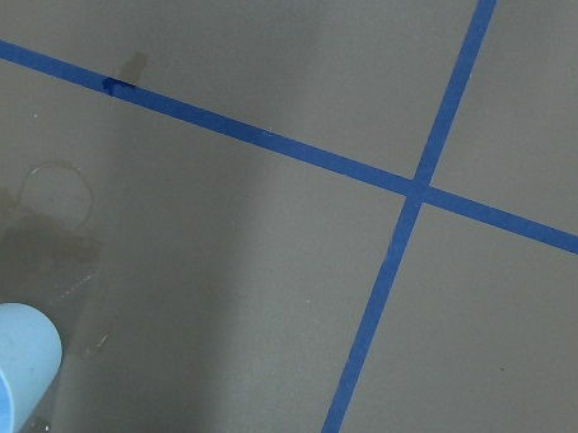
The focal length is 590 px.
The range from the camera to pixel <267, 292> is 35.2 cm.
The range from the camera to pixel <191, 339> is 35.6 cm.
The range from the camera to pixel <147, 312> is 35.5 cm.
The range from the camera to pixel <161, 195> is 34.5 cm.
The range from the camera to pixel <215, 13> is 33.0 cm.
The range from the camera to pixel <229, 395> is 36.0 cm.
